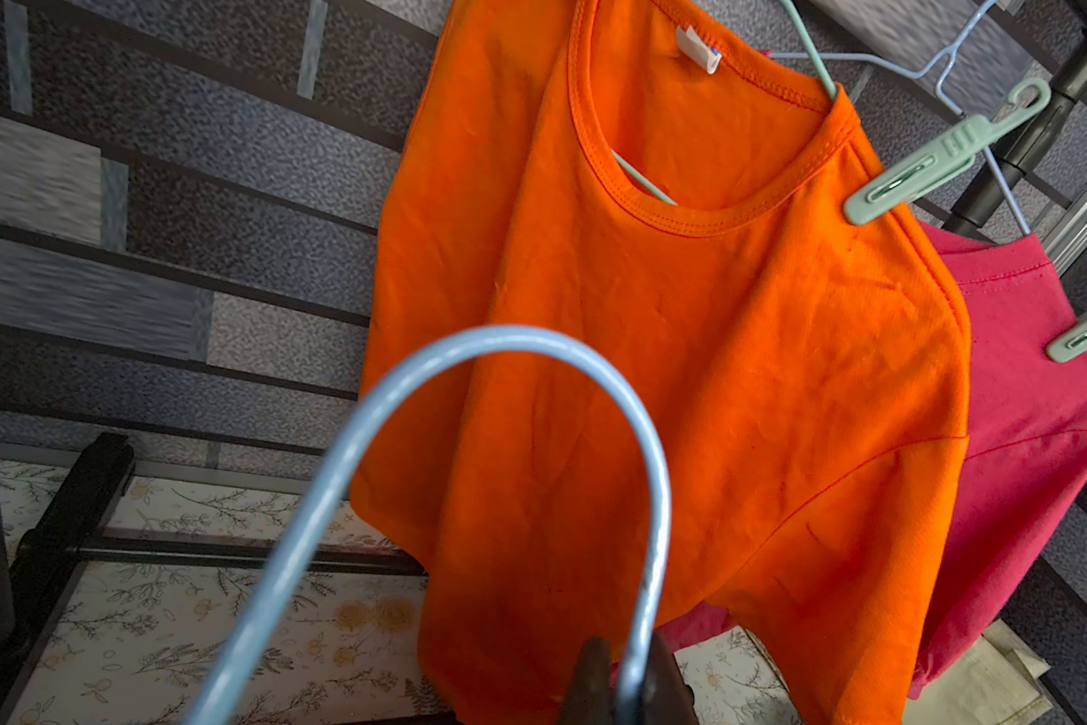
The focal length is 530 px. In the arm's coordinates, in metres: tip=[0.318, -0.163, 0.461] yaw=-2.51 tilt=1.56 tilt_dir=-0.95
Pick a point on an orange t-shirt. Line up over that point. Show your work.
Orange t-shirt: at (783, 324)
Where the gripper would land: (617, 656)
Gap right in the image ≈ 0.080 m
Gap up in the image ≈ 0.170 m
Image right, in the arm's axes = (cos(yaw), sin(yaw)) = (cos(-2.51), sin(-2.51)) = (-0.807, -0.590)
Image up, in the arm's axes = (-sin(yaw), cos(yaw)) = (0.590, -0.807)
Move = gap right · image right + gap up · image up = 0.080 · (-0.807, -0.590) + 0.170 · (0.590, -0.807) = (0.036, -0.184) m
New position = tip + move = (0.318, -0.163) + (0.036, -0.184) = (0.354, -0.347) m
Length of the move = √(0.036² + (-0.184)²) = 0.187 m
Already lined up (within 0.02 m)? 0.187 ≥ 0.02, so no
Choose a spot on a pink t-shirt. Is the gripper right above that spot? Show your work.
Pink t-shirt: at (1038, 405)
Where the gripper would land: (617, 656)
Gap right in the image ≈ 0.277 m
Gap up in the image ≈ 0.216 m
Image right, in the arm's axes = (cos(yaw), sin(yaw)) = (cos(-2.51), sin(-2.51)) = (-0.807, -0.590)
Image up, in the arm's axes = (-sin(yaw), cos(yaw)) = (0.590, -0.807)
Move = gap right · image right + gap up · image up = 0.277 · (-0.807, -0.590) + 0.216 · (0.590, -0.807) = (-0.096, -0.338) m
New position = tip + move = (0.318, -0.163) + (-0.096, -0.338) = (0.222, -0.501) m
Length of the move = √((-0.096)² + (-0.338)²) = 0.351 m
Lined up (within 0.02 m)? 0.351 ≥ 0.02, so no
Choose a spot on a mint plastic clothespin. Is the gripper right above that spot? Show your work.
Mint plastic clothespin: at (949, 154)
Where the gripper would land: (617, 656)
Gap right in the image ≈ 0.099 m
Gap up in the image ≈ 0.166 m
Image right, in the arm's axes = (cos(yaw), sin(yaw)) = (cos(-2.51), sin(-2.51)) = (-0.807, -0.590)
Image up, in the arm's axes = (-sin(yaw), cos(yaw)) = (0.590, -0.807)
Move = gap right · image right + gap up · image up = 0.099 · (-0.807, -0.590) + 0.166 · (0.590, -0.807) = (0.018, -0.192) m
New position = tip + move = (0.318, -0.163) + (0.018, -0.192) = (0.336, -0.355) m
Length of the move = √(0.018² + (-0.192)²) = 0.193 m
Lined up (within 0.02 m)? 0.193 ≥ 0.02, so no
